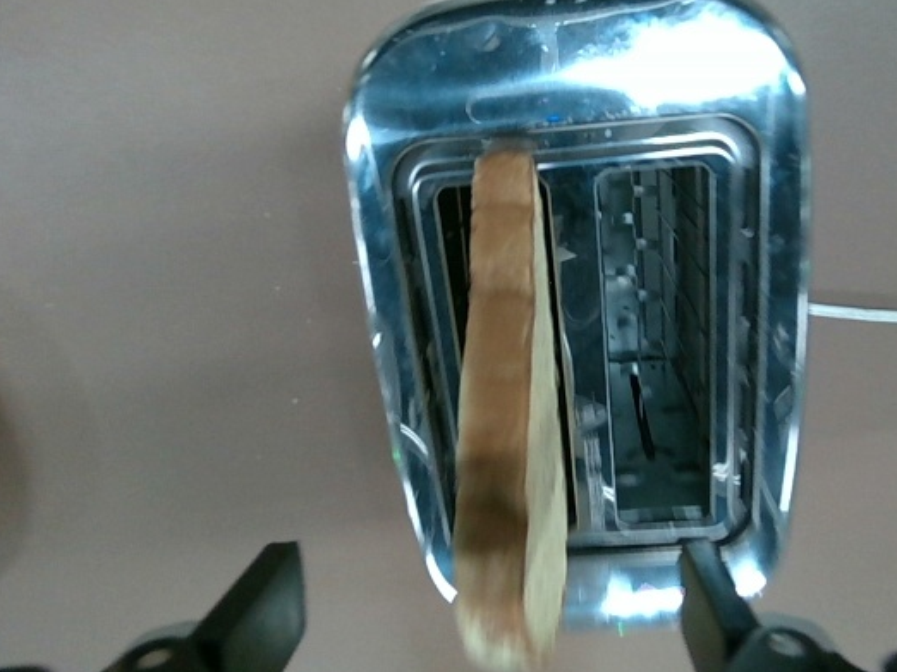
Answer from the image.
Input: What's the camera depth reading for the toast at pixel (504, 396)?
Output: 17.8 centimetres
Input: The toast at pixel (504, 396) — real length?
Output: 14.7 centimetres
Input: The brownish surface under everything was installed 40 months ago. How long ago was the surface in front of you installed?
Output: It was installed 40 months ago.
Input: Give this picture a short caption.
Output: Bread slice over a shiny toaster
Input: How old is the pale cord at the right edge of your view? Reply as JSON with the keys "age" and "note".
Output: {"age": null, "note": "I can't tell the cord's age from the photo"}
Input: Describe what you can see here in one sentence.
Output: A slice of bread is upright at the left slot of a shiny metal toaster on a brownish surface, with the right slot empty and two dark gripper fingers at the bottom.
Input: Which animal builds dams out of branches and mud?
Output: The beaver
